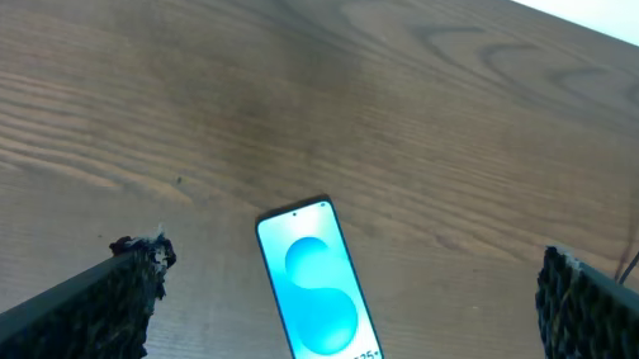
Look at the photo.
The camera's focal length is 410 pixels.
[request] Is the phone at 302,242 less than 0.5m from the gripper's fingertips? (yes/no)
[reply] yes
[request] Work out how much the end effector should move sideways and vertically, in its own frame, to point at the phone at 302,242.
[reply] left by 0.047m and down by 0.186m
